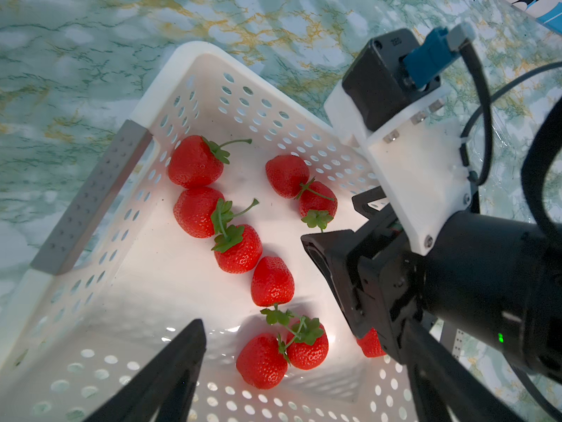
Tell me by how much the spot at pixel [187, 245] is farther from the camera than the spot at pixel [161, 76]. 7.9 cm
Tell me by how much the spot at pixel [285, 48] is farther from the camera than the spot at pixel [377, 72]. 16.0 cm
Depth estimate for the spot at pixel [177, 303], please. 21.6 cm
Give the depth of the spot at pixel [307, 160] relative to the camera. 22.7 cm
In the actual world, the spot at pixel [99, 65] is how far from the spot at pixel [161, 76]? 11.0 cm
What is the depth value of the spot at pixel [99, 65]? 20.4 cm
